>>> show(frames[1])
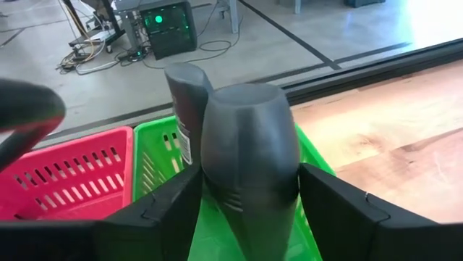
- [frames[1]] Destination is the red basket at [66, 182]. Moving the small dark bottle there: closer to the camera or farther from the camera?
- Farther
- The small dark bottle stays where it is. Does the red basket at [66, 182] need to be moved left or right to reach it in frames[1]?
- Right
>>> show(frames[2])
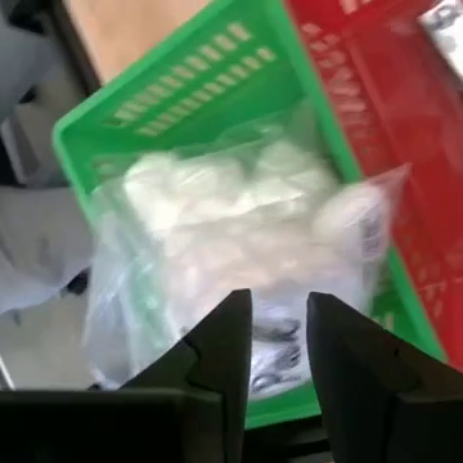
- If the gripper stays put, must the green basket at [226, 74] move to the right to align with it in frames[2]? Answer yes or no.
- Yes
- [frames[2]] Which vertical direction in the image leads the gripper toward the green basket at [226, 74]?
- Up
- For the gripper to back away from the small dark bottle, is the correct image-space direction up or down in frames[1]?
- Down
